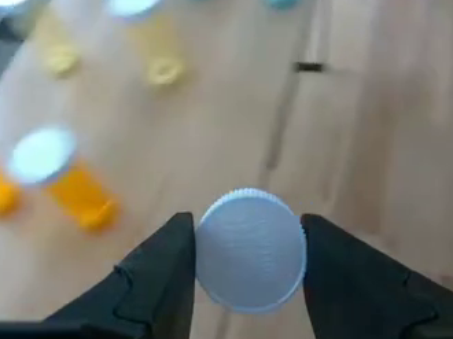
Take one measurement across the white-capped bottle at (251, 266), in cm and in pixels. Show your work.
Real span ≈ 2.7 cm
Endpoints: (251, 188), (251, 313)
Span in the image = 313 - 188 = 125 px
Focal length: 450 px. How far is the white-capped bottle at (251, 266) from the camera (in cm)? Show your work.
Distance from the camera = focal length · real span / span in the image = 450 · 2.7 / 125 = 9.7 cm
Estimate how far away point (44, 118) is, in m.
0.275
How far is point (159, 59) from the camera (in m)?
0.257
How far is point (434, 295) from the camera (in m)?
0.067
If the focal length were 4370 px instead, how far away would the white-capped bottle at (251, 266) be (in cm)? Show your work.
Distance from the camera = focal length · real span / span in the image = 4370 · 2.7 / 125 = 94.4 cm
